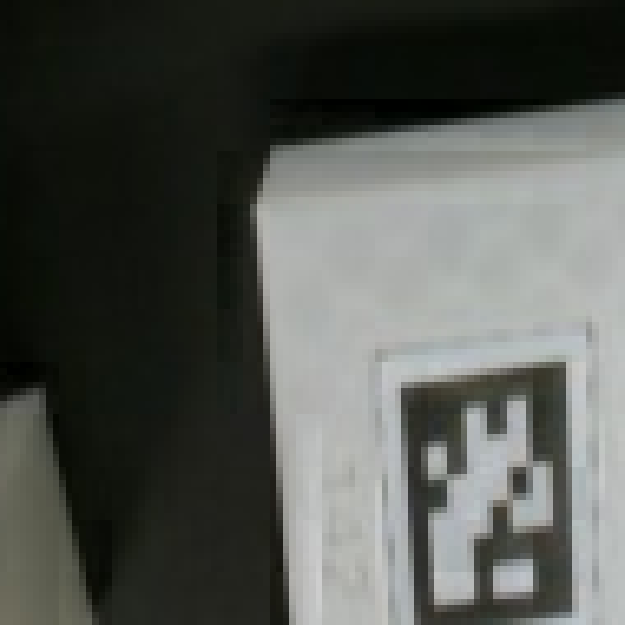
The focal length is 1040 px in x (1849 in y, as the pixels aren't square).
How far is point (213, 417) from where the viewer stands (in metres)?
0.140

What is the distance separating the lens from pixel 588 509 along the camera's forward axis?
0.402 ft

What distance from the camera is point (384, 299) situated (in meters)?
0.120

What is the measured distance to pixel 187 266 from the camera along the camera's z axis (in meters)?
0.135

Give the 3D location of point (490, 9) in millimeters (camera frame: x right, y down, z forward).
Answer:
(21, -21, 123)

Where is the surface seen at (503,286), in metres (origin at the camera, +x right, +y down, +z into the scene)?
(0.022, -0.002, 0.118)

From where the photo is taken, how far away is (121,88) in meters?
0.131

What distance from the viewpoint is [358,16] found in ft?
0.413

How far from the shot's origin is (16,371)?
0.141m

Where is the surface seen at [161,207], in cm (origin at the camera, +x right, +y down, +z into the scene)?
(-1.8, -0.7, 13.4)

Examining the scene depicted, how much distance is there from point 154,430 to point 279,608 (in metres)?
0.022

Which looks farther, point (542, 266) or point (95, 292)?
point (95, 292)

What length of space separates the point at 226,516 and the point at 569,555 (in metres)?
0.046

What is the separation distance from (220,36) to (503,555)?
4.9 centimetres

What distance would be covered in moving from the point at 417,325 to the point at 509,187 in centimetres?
1.4

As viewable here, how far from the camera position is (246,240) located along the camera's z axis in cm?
13.4

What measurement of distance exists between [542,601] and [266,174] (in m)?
0.045

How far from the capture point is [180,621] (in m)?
0.147

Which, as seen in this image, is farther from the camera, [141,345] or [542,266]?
[141,345]
